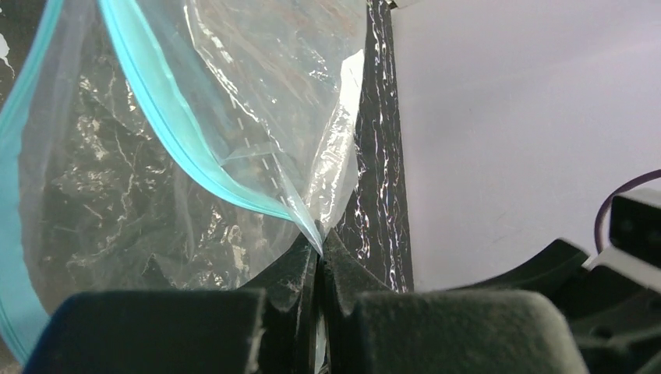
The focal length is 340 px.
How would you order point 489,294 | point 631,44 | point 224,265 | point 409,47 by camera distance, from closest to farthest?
point 489,294
point 224,265
point 631,44
point 409,47

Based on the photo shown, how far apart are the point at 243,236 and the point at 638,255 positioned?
13.01 inches

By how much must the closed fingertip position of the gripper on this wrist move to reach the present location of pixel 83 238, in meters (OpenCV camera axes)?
(-0.173, 0.016, 0.092)

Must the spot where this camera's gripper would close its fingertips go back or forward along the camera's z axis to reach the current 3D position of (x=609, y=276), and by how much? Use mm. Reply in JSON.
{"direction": "forward", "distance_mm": 61}

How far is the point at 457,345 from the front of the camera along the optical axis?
0.03 meters

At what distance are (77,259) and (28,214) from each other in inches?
1.69

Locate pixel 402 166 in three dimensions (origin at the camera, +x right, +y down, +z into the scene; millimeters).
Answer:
(184, -56, 796)

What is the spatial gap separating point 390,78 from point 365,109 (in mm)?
175

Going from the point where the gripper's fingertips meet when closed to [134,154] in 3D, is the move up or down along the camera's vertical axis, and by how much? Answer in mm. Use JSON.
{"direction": "up", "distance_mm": 48}

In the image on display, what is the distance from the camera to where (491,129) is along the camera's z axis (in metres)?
0.74

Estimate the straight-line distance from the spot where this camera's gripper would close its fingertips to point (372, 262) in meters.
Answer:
0.50

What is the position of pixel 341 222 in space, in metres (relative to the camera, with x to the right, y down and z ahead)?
(0.028, 0.052, 0.545)

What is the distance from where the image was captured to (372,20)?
71.8 cm

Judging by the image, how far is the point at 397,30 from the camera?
86.8 centimetres

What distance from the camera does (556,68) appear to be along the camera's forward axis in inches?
26.70

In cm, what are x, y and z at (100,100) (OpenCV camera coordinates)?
(-17.3, -7.0, 25.8)

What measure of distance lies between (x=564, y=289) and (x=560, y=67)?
637 mm

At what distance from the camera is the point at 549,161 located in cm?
68.2

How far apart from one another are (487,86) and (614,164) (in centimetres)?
28.4

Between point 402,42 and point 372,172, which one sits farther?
point 402,42

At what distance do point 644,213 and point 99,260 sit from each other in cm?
37.4

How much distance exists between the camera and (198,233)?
0.32 meters

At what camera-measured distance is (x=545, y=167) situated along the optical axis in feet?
2.25

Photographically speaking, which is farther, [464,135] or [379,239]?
[464,135]

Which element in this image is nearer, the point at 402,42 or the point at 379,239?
the point at 379,239

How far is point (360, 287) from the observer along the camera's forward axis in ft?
0.27

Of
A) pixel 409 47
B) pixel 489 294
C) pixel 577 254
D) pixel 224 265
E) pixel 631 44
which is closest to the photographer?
pixel 489 294
